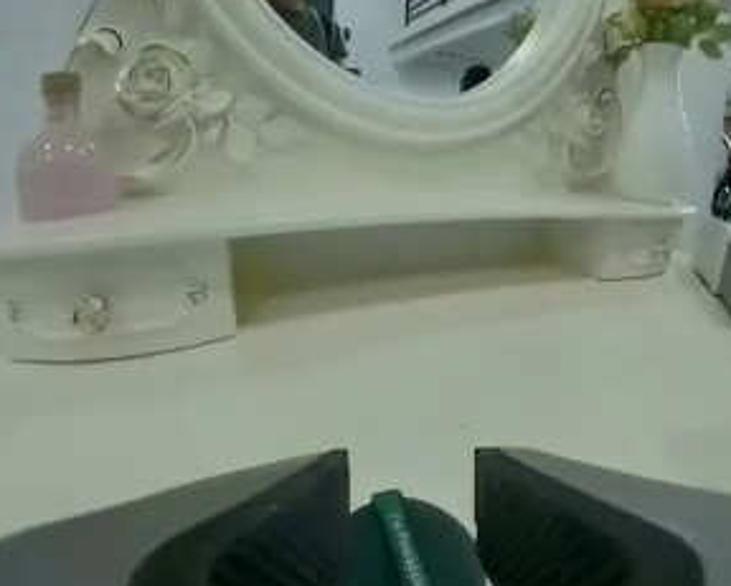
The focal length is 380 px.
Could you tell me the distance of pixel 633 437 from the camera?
170 mm

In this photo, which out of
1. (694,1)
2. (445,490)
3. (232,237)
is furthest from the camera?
(694,1)

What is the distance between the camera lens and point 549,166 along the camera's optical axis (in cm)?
43.2

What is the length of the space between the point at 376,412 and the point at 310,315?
127 mm

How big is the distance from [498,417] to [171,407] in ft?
0.59

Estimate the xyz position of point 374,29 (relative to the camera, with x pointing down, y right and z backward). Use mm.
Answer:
(-3821, 68, -4813)

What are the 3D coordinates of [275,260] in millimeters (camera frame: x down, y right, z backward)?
(-30, -83, -348)

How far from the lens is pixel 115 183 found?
260 mm

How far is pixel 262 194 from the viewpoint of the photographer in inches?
13.30

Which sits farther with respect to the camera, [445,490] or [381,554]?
[445,490]

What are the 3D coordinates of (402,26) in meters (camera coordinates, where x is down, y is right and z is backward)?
(-3.951, 0.485, -4.884)

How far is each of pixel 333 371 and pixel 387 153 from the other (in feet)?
0.76

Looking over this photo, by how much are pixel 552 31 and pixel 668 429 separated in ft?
1.45

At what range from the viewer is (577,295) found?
35.2 centimetres

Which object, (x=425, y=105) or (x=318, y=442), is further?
(x=425, y=105)

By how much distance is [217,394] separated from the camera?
0.700ft

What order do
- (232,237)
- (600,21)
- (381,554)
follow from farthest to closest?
(600,21) → (232,237) → (381,554)

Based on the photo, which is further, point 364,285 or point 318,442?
point 364,285

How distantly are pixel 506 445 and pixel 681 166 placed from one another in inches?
16.75

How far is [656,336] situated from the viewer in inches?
10.51

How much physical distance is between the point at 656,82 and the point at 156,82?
1.735ft

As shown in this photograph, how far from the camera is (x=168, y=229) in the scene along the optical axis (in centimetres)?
21.6

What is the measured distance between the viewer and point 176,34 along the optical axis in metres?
0.26
